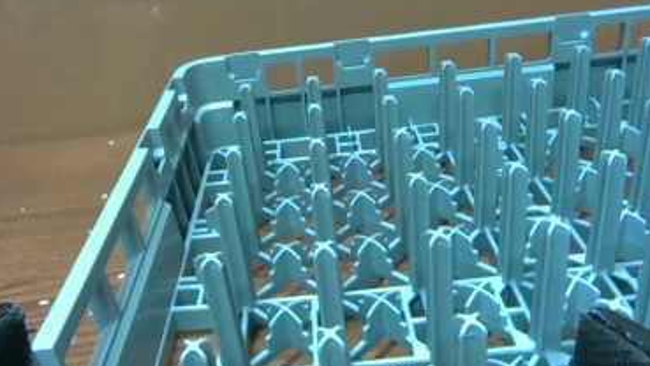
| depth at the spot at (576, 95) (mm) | 440 |
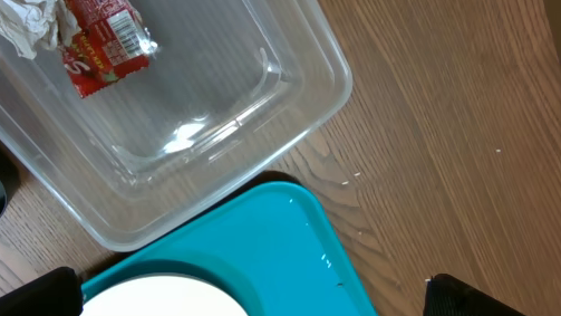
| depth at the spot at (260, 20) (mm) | 302 |
